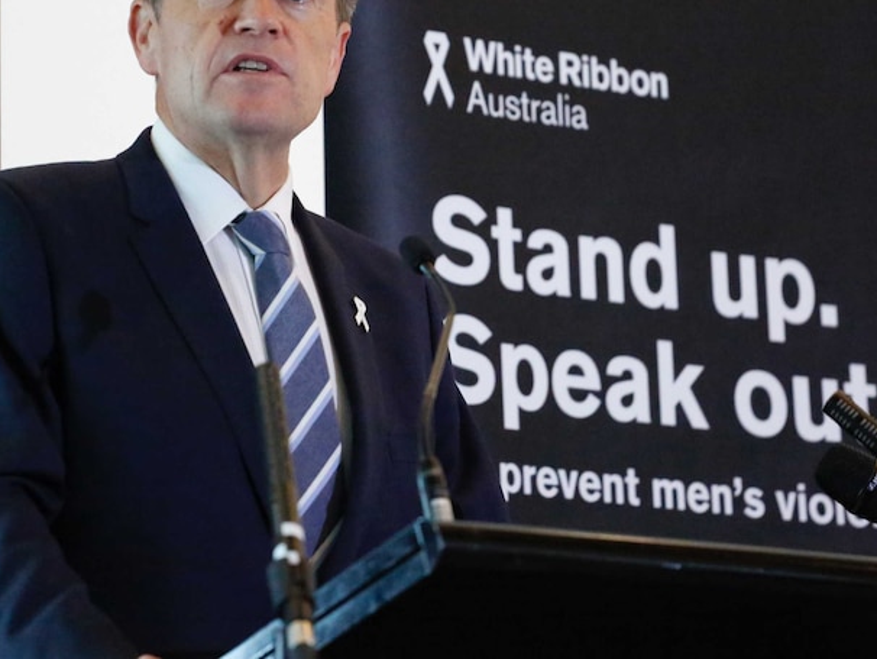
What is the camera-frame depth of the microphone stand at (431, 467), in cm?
314.1
